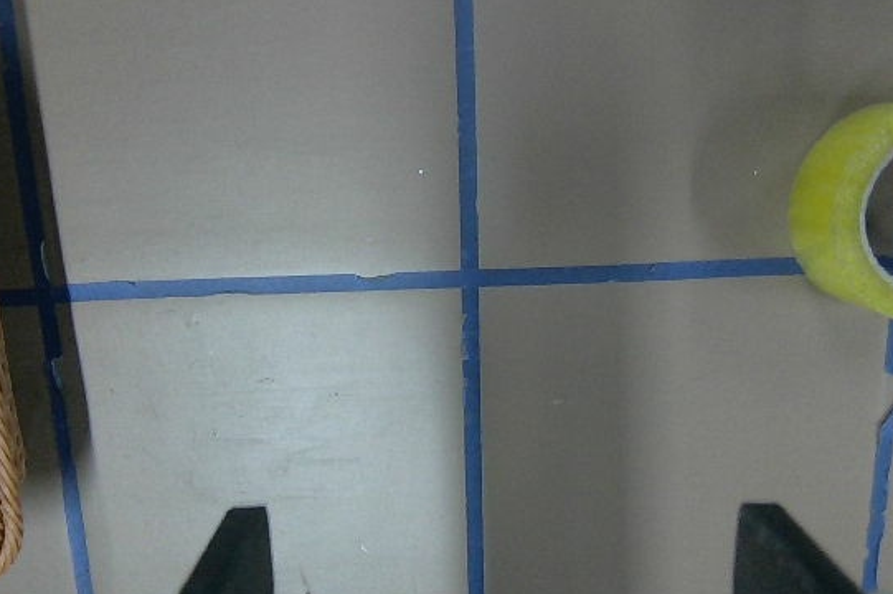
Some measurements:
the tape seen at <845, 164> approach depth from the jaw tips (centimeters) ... 23
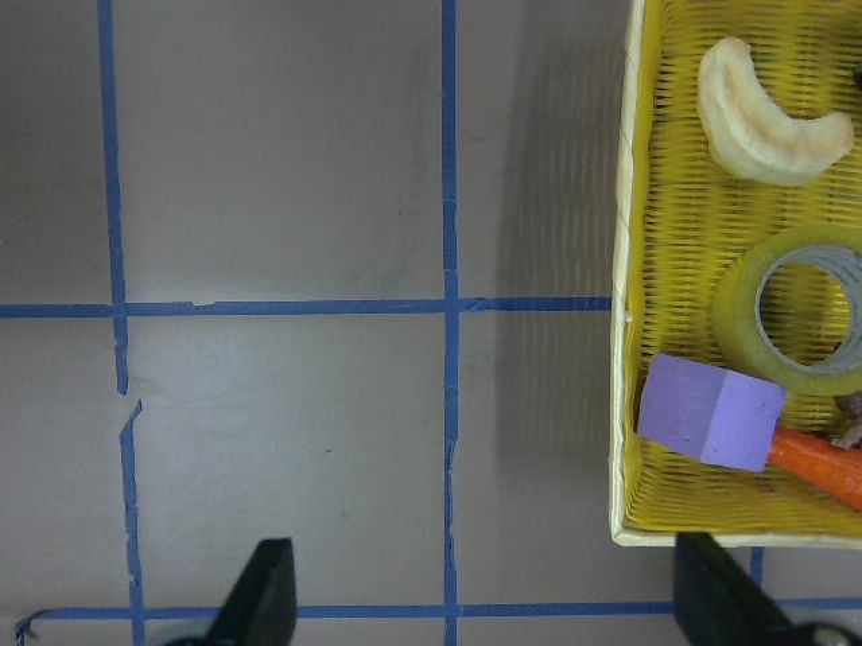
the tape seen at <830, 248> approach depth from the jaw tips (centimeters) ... 25
